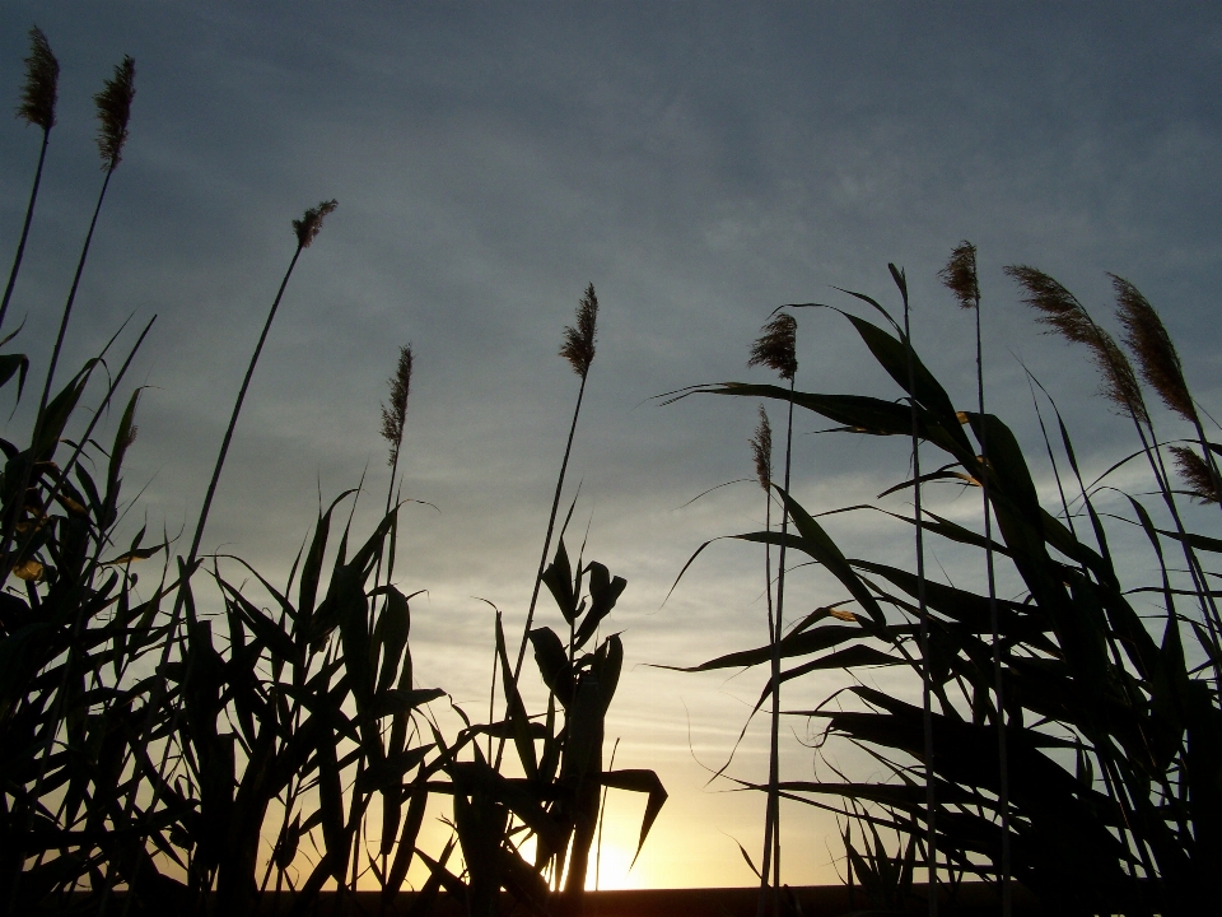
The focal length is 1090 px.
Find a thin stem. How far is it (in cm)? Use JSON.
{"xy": [546, 549], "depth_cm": 298.7}
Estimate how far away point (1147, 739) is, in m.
2.36
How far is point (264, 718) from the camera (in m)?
2.81
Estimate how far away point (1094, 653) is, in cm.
224.8
